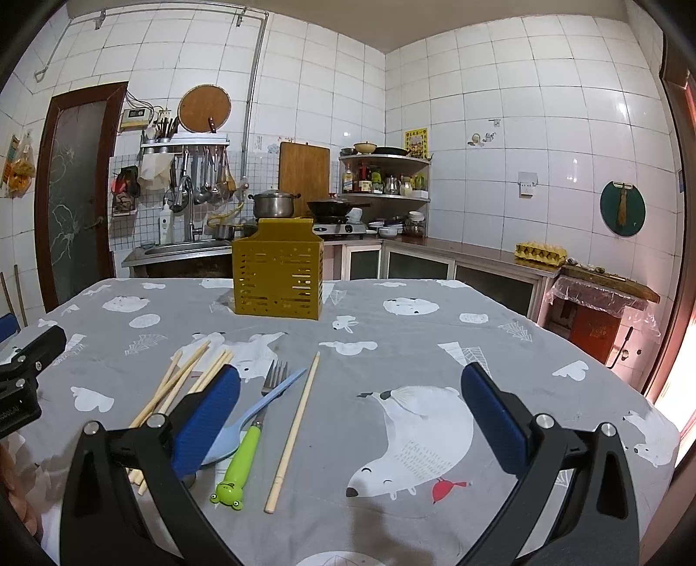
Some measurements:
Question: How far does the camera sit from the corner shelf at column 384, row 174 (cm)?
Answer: 212.6 cm

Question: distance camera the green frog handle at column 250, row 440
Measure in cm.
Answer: 17.9 cm

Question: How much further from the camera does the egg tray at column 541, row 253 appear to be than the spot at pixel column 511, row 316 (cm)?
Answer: 72.4 cm

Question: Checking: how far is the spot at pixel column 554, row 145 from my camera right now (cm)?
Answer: 116.4 cm

